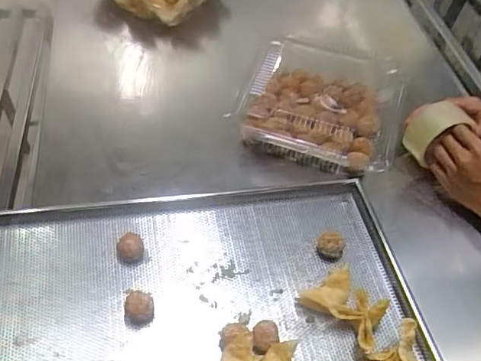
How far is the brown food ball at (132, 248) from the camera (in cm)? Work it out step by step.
Endpoints: (130, 231), (130, 264)
Actual size ≈ 4.6 cm
Apparent size = 264 − 231 = 33 px
Focal length ≈ 460 px
Depth = focal length × actual size ÷ apparent size = 460 × 4.6 ÷ 33 = 64.1 cm
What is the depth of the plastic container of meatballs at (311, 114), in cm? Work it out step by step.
Endpoints: (246, 88), (399, 132)
Actual size ≈ 27.0 cm
Apparent size = √((399 − 246)² + (132 − 88)²) = 159 px
Depth = focal length × actual size ÷ apparent size = 460 × 27.0 ÷ 159 = 78.1 cm
